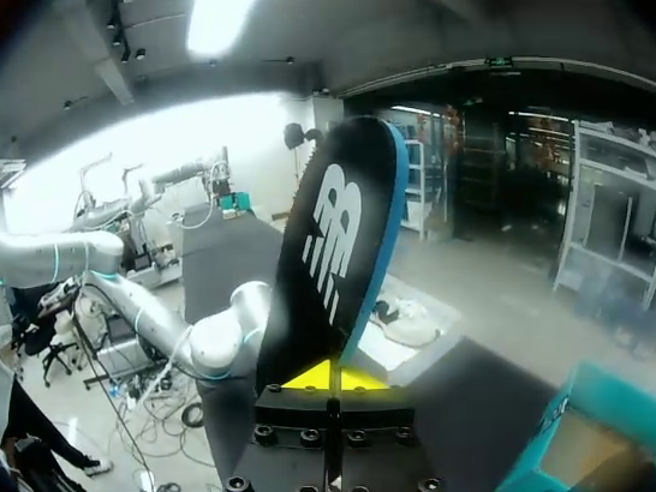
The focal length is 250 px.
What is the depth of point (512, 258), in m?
2.87
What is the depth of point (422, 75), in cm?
294.8
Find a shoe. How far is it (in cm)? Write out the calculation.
Location: (404, 321)
Endpoints: (399, 343), (413, 301)
Apparent span = √((413 − 399)² + (343 − 301)²) = 44 px
Physical span ≈ 12.0 cm
Distance = focal length × physical span / apparent span = 250 × 12.0 / 44 = 68.2 cm
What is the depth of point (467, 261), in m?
2.90
